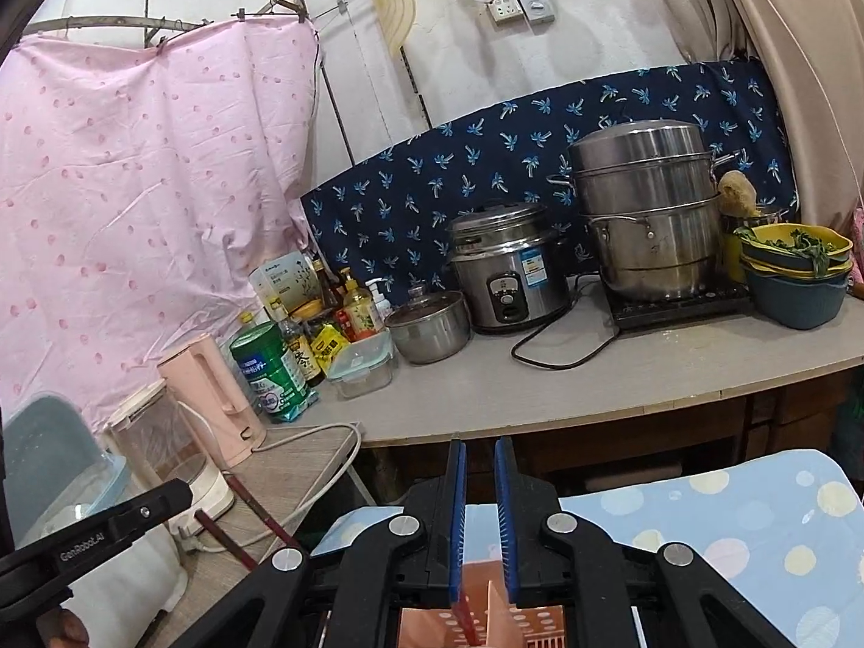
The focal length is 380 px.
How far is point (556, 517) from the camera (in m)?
0.077
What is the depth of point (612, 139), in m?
0.523
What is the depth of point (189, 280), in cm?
66.5
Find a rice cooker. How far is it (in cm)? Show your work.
Pixel: (507, 266)
Edge pixels: (496, 206), (519, 329)
Size in the image = sqrt((519 - 496)^2 + (329 - 206)^2) = 125 px
Physical size: about 26.7 cm
Depth = focal length * physical size / size in the image = 380 * 26.7 / 125 = 81.2 cm
